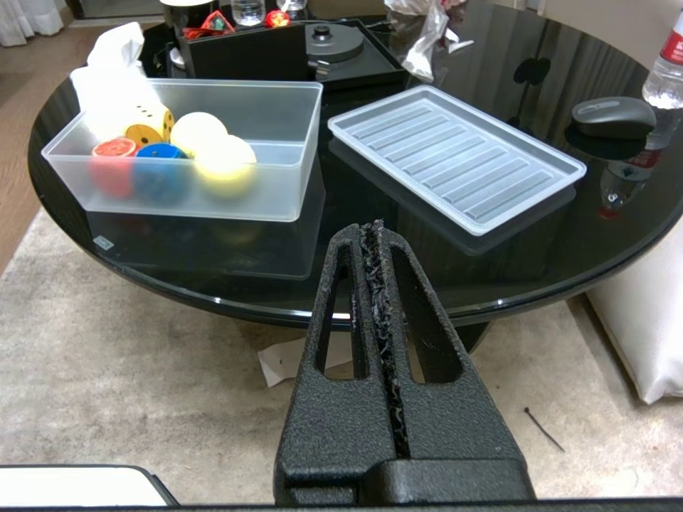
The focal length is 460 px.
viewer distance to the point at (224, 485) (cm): 67
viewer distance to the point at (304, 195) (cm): 50
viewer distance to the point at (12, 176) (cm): 122
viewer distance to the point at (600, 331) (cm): 86
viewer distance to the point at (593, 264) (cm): 43
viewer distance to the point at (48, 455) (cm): 70
